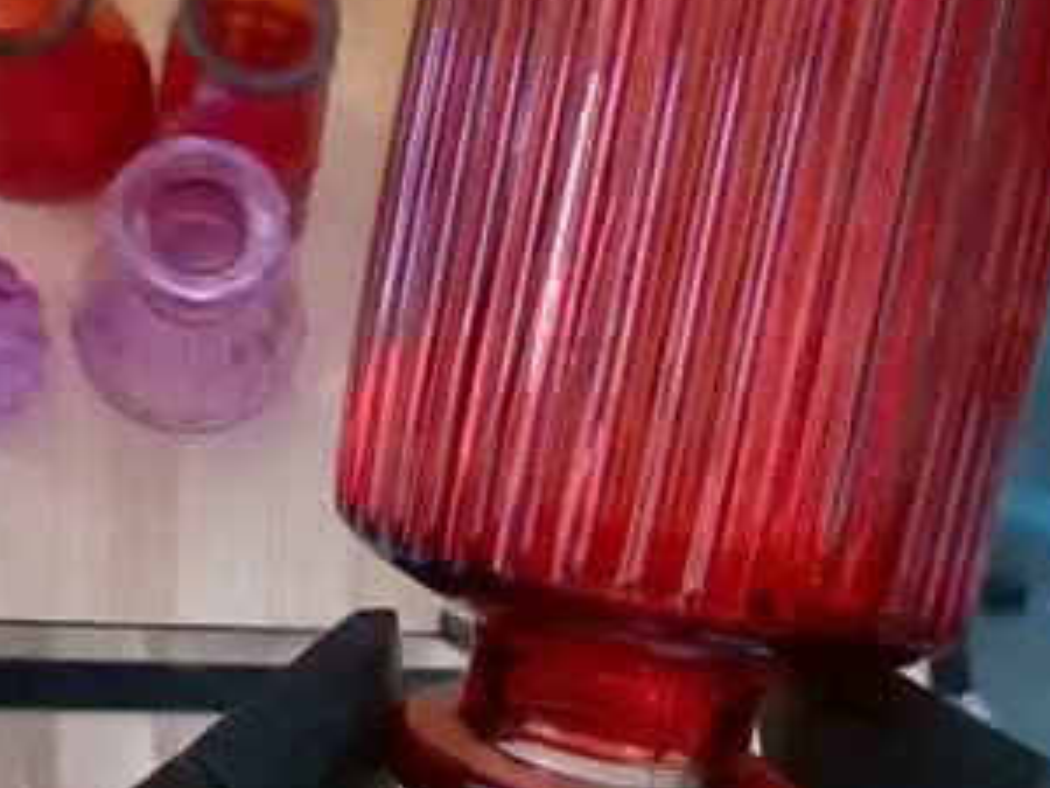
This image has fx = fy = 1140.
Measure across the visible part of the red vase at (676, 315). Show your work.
Physical size ~ 5.0 cm
Edge pixels: (373, 257), (1023, 382)
Apparent size = sqrt((1023 - 373)**2 + (382 - 257)**2) = 662 px
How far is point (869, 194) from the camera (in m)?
0.077
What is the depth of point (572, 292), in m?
0.079
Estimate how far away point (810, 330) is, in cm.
7.7
